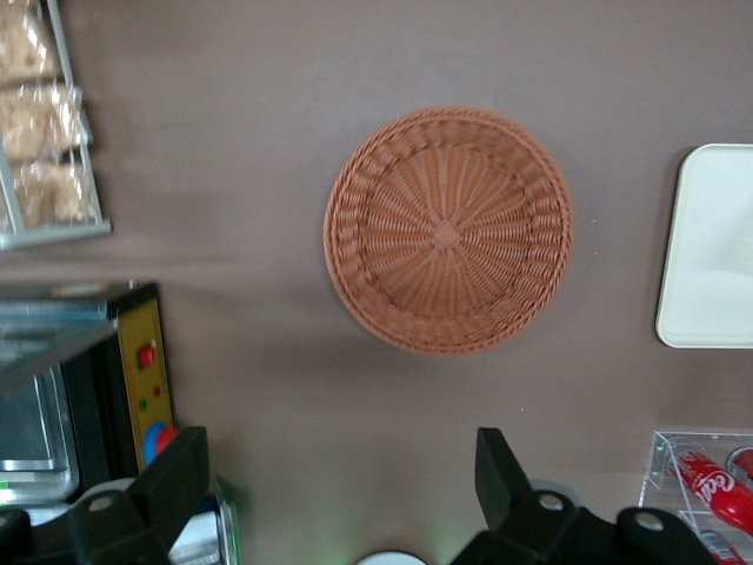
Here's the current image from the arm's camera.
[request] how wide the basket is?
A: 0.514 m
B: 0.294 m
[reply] B
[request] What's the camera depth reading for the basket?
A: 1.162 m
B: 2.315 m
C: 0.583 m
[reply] C
